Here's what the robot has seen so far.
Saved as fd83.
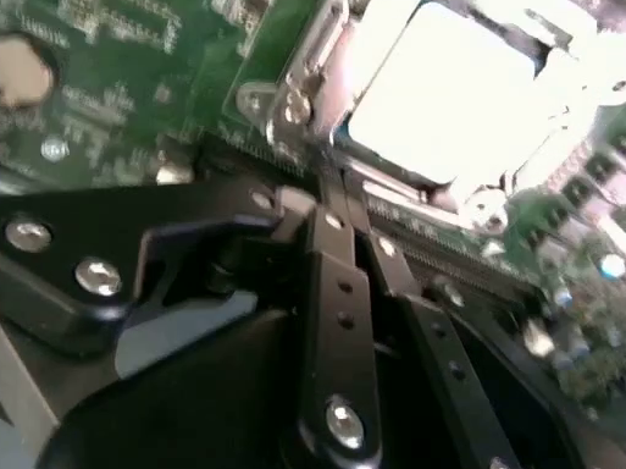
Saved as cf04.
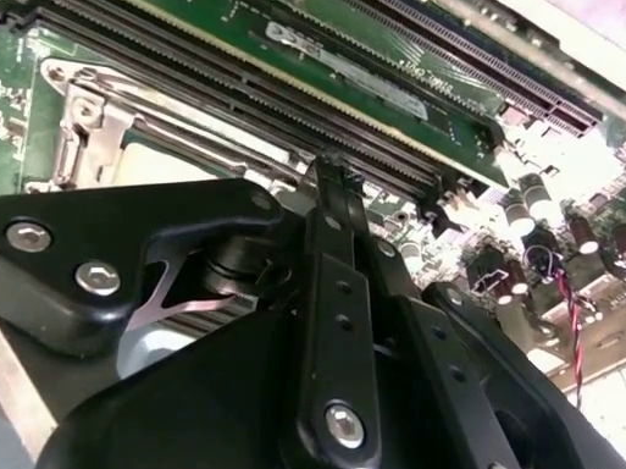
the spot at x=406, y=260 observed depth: 18.4 centimetres.
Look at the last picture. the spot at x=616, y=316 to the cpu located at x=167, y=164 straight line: 16.9 centimetres.
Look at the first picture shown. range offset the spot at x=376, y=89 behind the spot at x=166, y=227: 5.0 centimetres.
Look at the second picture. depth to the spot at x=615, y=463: 8.5 centimetres.
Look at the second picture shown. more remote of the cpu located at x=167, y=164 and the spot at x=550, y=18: The cpu located at x=167, y=164.
